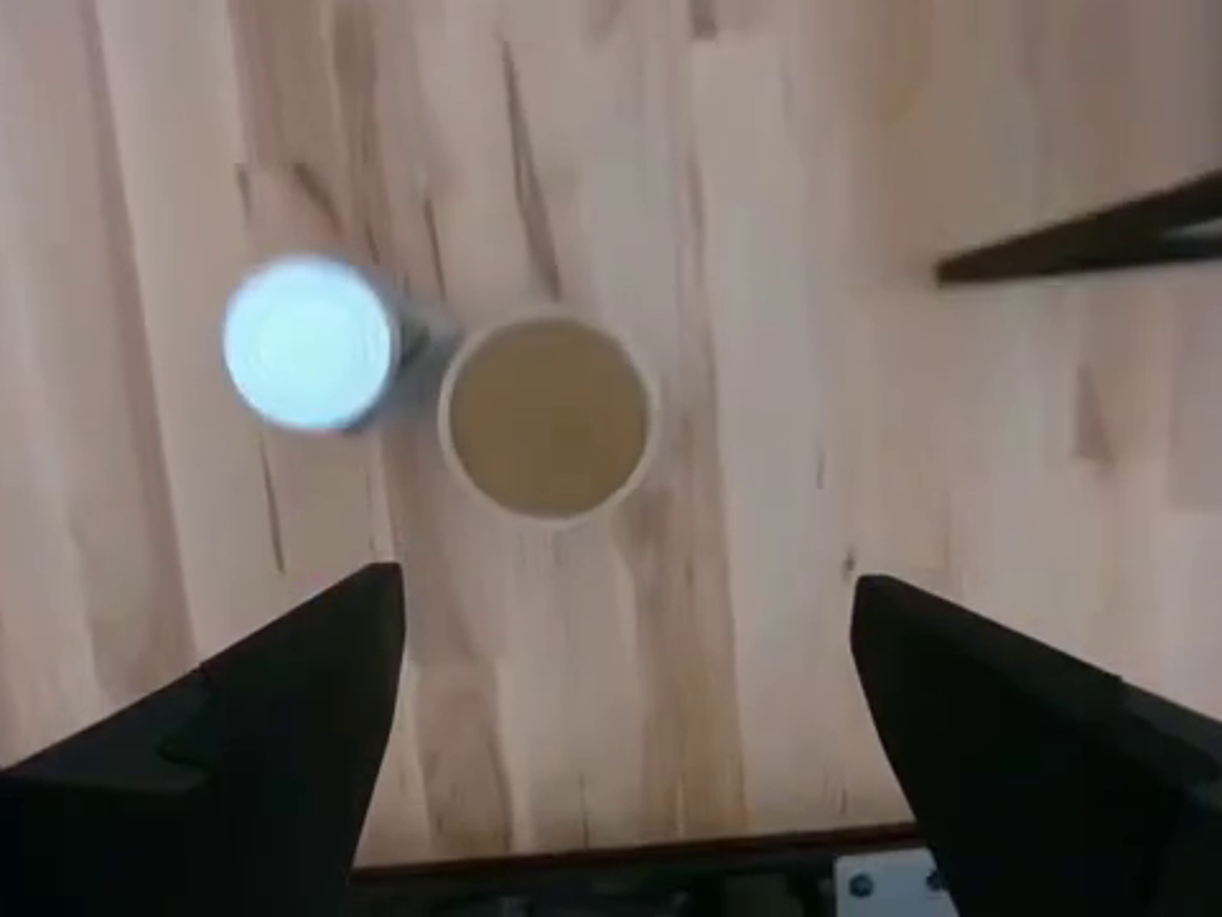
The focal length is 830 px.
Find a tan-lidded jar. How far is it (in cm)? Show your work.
Position in the image: (546, 413)
Edge pixels: (439, 415), (658, 415)
Apparent span = 658 - 439 = 219 px
Physical span ≈ 5.7 cm
Distance from the camera = focal length × physical span / apparent span = 830 × 5.7 / 219 = 21.6 cm
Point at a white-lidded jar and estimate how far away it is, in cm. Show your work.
Position in the image: (311, 345)
Edge pixels: (311, 255), (311, 431)
Apparent span = 431 - 255 = 176 px
Physical span ≈ 4.6 cm
Distance from the camera = focal length × physical span / apparent span = 830 × 4.6 / 176 = 21.7 cm
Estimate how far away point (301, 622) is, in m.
0.086
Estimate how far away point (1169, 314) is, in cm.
31.9
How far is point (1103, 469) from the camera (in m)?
0.327
